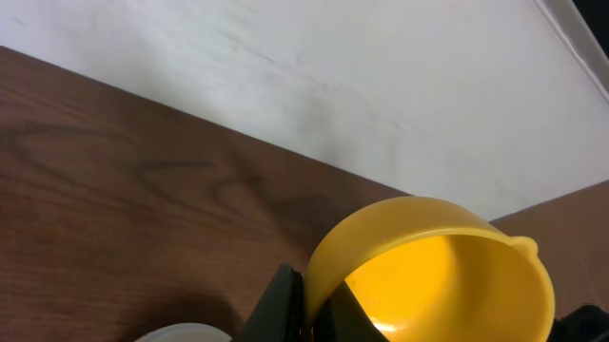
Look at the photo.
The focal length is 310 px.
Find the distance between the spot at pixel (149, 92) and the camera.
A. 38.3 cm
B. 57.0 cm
A

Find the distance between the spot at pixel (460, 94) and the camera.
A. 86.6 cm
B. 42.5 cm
B

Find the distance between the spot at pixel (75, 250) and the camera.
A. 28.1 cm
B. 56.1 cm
A

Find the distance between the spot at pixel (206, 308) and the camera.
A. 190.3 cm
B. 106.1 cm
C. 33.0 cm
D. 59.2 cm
C

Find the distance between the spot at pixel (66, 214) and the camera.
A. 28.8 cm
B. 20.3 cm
A

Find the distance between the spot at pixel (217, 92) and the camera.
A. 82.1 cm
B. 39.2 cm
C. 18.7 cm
B

